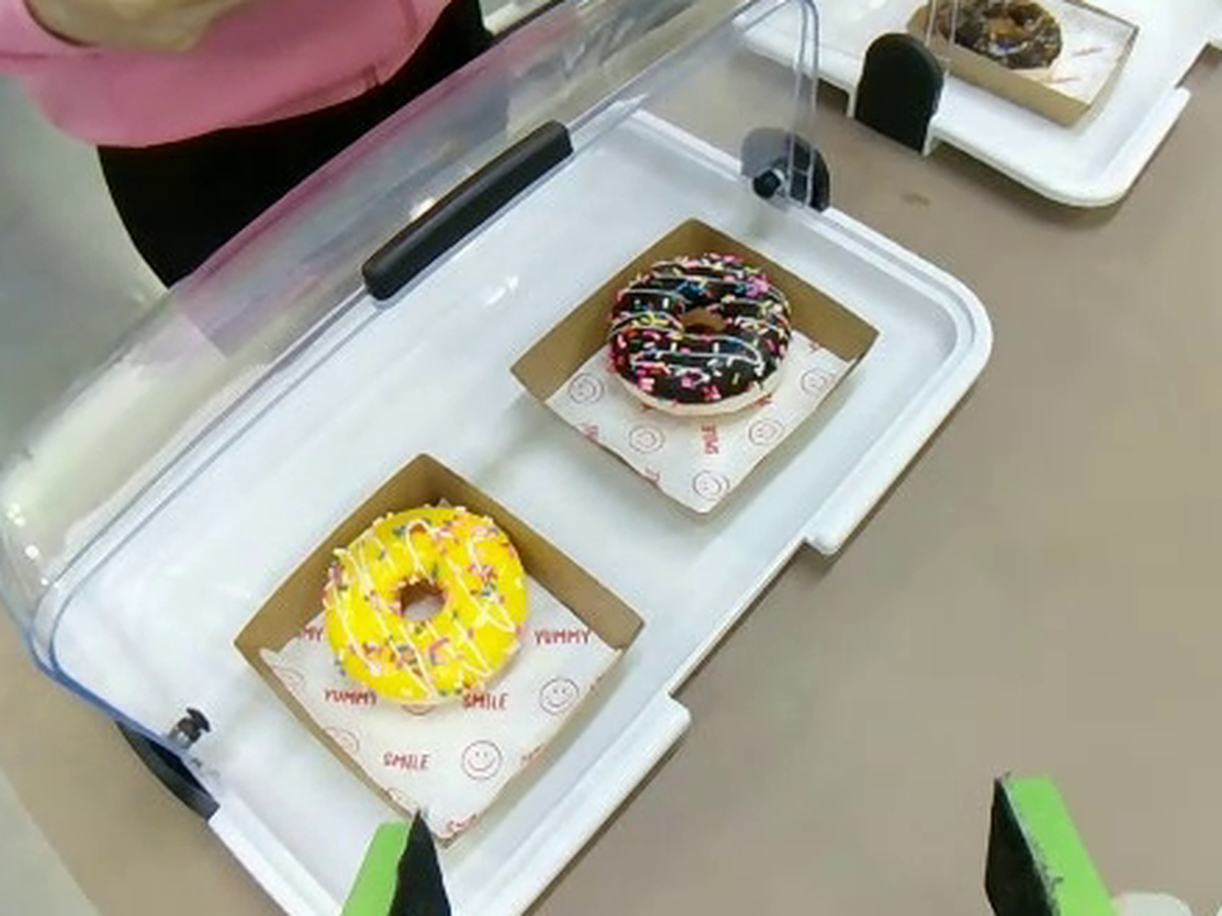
Prompt: If you stuck a marker halfway between the sprinkled donut at [702, 324] and the yellow donut at [455, 555], which side of the marker would the sprinkled donut at [702, 324] be on, right or left?
Response: Right.

Prompt: If someone looked at this image through the back of the sheet, on which side of the sprinkled donut at [702, 324] would they see the yellow donut at [455, 555], right or left?
Response: Right.

